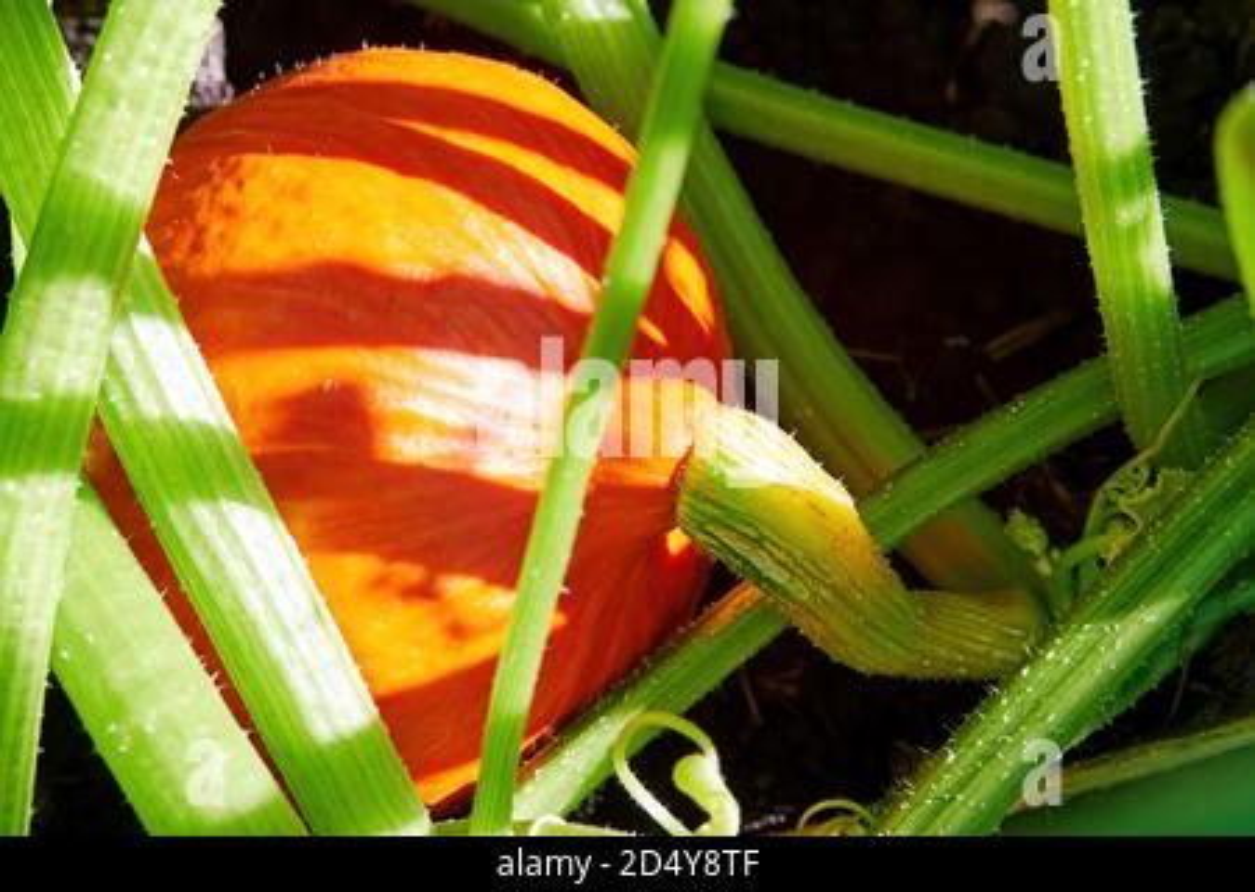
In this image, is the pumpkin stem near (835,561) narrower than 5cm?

Yep

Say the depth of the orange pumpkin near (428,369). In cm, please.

75.0cm

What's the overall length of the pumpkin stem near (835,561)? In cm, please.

9.2cm

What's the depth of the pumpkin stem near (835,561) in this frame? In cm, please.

77.4cm

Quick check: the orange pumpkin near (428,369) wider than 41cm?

Nope

